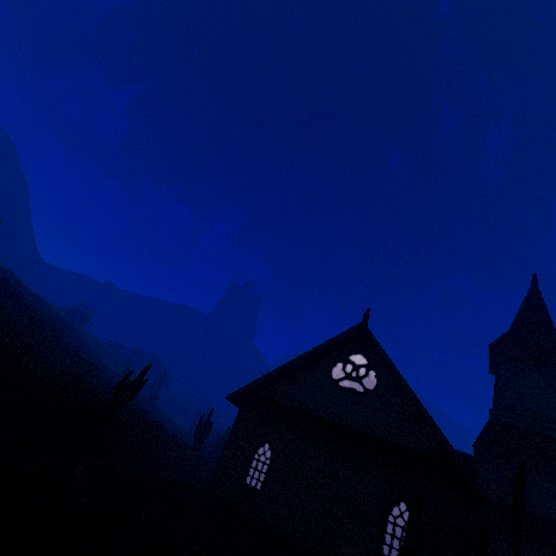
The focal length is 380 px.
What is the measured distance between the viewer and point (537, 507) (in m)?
19.0

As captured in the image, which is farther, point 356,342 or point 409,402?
point 356,342

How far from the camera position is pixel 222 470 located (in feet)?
60.9

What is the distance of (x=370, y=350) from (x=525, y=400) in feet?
30.2

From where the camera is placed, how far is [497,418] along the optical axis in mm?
21482

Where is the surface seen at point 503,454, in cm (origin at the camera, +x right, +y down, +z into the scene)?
(1073, 833, 2018)

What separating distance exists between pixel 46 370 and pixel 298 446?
1203cm

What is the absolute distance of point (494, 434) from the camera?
21.0 metres

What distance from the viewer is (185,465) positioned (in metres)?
25.5

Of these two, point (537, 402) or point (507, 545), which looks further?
point (537, 402)

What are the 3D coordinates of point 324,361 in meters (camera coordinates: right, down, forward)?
(2.18, 4.00, 19.67)

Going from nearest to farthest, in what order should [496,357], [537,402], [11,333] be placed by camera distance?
1. [11,333]
2. [537,402]
3. [496,357]

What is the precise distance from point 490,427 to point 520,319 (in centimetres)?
710

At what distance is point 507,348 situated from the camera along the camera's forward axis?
22828mm

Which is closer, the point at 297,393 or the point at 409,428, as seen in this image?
the point at 409,428

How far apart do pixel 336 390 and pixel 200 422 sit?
17646 millimetres

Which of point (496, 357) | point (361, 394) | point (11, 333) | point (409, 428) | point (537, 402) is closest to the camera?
point (409, 428)

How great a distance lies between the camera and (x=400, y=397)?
1753cm

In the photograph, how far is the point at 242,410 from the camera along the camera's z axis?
19.8 m

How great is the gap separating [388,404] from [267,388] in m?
5.75

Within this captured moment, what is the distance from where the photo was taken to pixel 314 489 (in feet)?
55.2

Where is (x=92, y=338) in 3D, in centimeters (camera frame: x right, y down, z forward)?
(-3370, 1066, 6843)

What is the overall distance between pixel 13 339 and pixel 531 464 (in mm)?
26066
